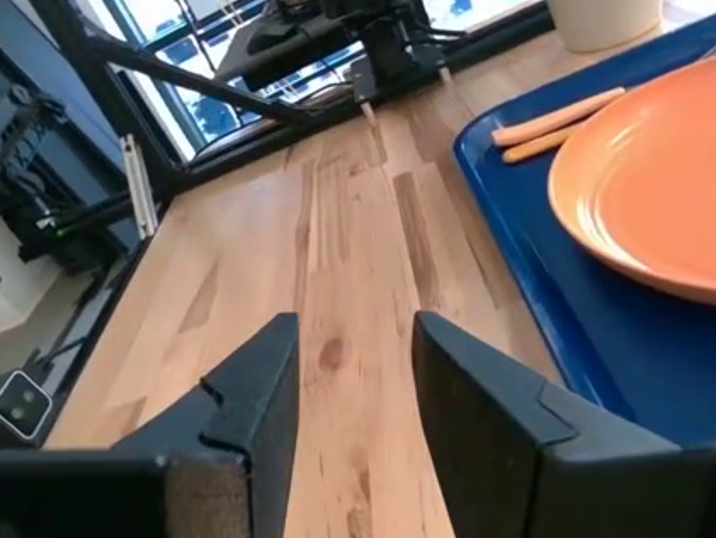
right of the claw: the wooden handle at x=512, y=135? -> Yes.
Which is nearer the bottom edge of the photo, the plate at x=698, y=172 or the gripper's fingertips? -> The gripper's fingertips.
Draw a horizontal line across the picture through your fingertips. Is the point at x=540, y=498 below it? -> Yes.
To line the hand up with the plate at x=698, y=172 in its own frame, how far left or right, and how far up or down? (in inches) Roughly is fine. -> 9 right and 1 down
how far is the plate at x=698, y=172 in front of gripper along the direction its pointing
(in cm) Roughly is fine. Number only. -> 24
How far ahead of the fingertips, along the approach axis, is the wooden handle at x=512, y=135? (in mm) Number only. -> 384
